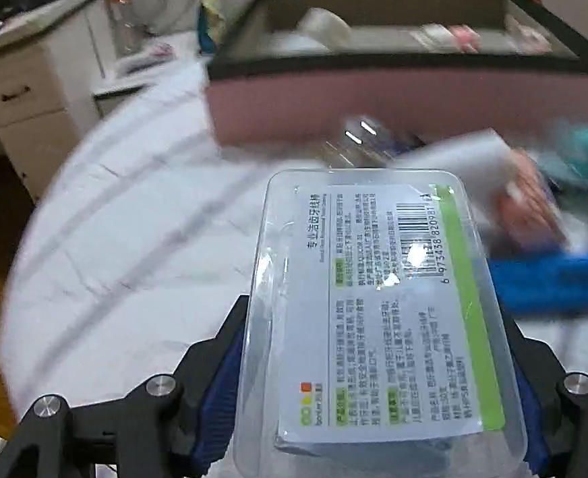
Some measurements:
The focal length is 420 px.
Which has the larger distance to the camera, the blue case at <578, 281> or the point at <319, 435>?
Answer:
The blue case at <578, 281>, by depth.
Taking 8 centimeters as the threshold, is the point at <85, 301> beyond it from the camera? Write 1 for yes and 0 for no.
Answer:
1
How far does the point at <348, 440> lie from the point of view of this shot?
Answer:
I'd say 7.2 centimeters.
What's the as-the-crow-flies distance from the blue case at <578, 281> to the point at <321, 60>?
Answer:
Just about 18.7 centimeters.
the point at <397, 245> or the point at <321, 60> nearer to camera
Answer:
The point at <397, 245>.
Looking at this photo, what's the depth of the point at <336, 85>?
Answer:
Close to 24.4 centimeters.
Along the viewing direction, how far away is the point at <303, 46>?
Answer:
About 27.8 centimeters from the camera.
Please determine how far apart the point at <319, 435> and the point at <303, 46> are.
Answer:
Around 26.9 centimeters.
